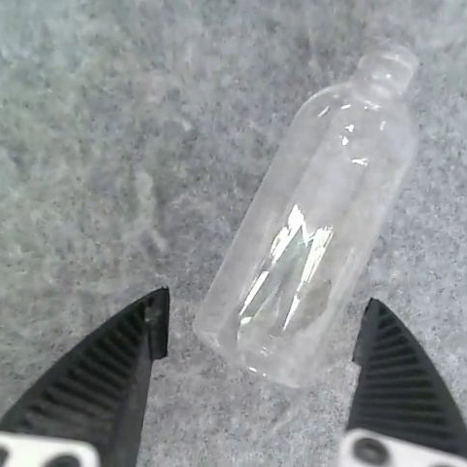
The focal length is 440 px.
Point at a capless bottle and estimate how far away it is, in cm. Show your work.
Location: (314, 224)
Opposite edges: (244, 367), (395, 45)
Size in the image = √((395 − 244)² + (367 − 45)²) = 356 px
True size ≈ 14.0 cm
Distance = focal length × true size ÷ size in the image = 440 × 14.0 ÷ 356 = 17.3 cm
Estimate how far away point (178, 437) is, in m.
0.168
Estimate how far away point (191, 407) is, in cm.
16.7
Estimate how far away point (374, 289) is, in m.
0.187
